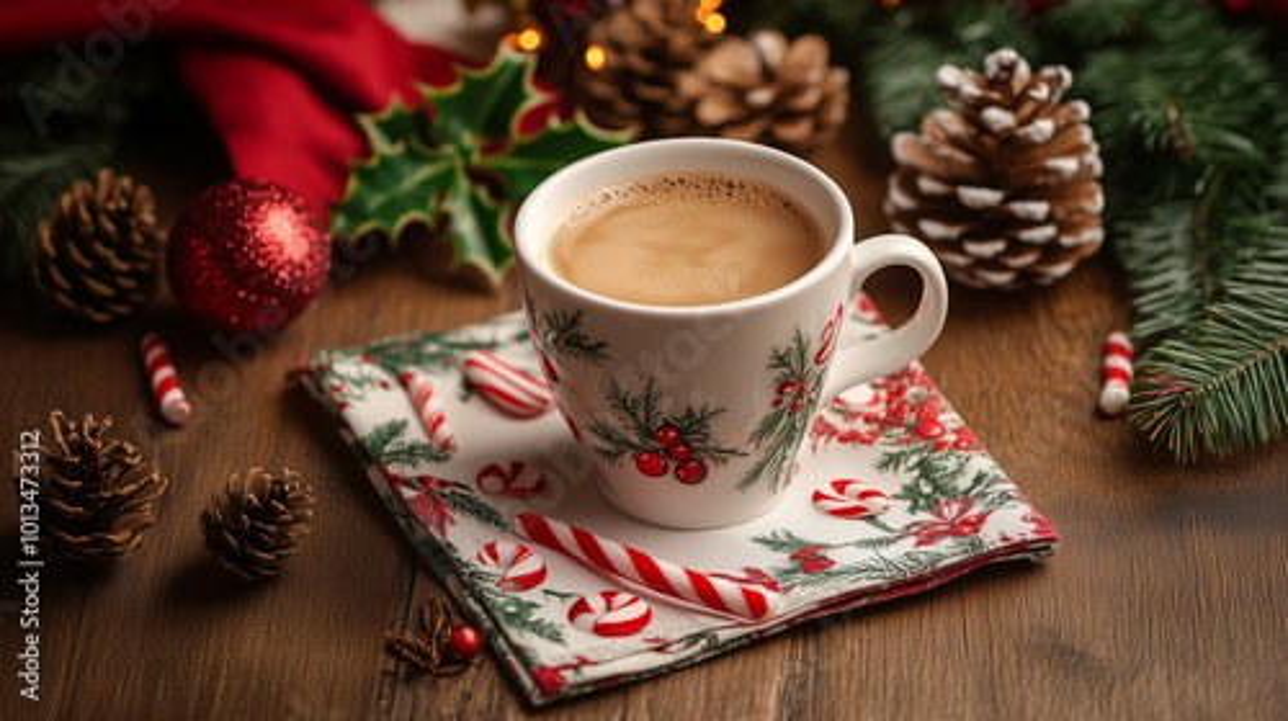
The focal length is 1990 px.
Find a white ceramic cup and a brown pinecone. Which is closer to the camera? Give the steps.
White ceramic cup: pixel (712, 361), depth ~ 48.7 cm
Brown pinecone: pixel (1000, 176), depth ~ 60.5 cm
Comparison: 48.7 < 60.5
Closer: white ceramic cup
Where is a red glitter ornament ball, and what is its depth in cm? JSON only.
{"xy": [248, 256], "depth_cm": 59.0}
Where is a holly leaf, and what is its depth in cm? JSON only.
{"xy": [464, 160], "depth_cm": 64.4}
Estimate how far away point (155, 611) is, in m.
0.519
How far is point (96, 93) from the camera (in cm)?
68.5
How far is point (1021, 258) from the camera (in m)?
0.600
